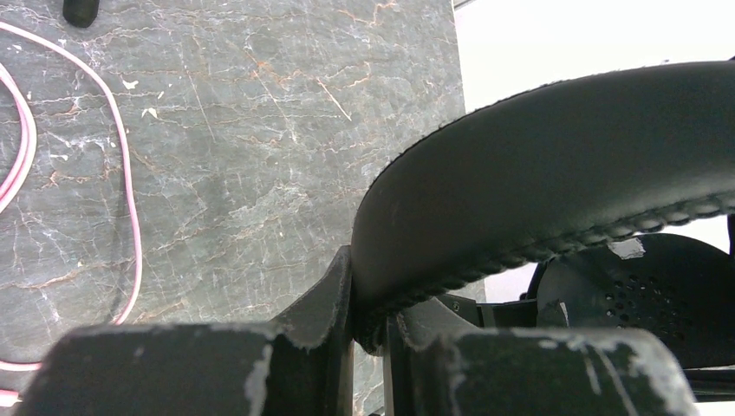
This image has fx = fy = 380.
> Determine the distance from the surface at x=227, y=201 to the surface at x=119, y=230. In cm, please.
They're about 9.1 cm apart.
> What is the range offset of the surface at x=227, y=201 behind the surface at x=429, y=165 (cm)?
Estimated 26.6 cm.
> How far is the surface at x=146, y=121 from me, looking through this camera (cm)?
It's 30.0 cm away.
